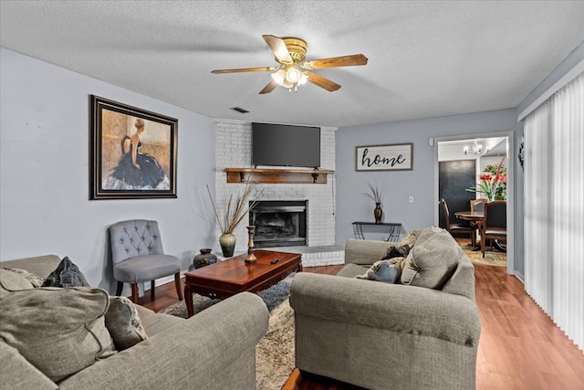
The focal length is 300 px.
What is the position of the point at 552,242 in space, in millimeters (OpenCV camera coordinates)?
(2417, 440, 2748)

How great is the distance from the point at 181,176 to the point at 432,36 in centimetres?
334

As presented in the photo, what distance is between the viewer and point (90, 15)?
191cm

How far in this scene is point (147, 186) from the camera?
142 inches

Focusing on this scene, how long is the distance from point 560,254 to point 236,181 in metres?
3.96

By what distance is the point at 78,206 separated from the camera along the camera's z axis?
290 centimetres

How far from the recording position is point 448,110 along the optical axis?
4172mm

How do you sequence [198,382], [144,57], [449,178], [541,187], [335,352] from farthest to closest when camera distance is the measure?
[449,178]
[541,187]
[144,57]
[335,352]
[198,382]

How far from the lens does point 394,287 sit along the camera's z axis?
1.62 metres

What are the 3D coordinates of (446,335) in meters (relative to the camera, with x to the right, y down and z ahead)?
(0.76, 0.69, 1.45)

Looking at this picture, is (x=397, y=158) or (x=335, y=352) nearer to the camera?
(x=335, y=352)

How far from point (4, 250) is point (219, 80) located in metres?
2.35

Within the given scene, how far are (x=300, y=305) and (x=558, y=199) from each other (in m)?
2.49

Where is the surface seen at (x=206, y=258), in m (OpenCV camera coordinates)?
(-1.08, 0.81, 3.74)

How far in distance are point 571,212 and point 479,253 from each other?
347 centimetres

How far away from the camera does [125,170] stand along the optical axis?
3340 mm

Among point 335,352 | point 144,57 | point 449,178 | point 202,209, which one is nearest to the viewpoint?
point 335,352

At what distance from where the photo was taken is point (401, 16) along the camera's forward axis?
6.28 feet

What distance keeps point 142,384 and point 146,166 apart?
3.16m

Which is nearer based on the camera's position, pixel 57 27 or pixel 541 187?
pixel 57 27

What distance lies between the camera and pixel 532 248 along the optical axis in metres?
3.28

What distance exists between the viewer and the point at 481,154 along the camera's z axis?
290 inches

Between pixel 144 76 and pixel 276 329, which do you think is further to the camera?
pixel 144 76
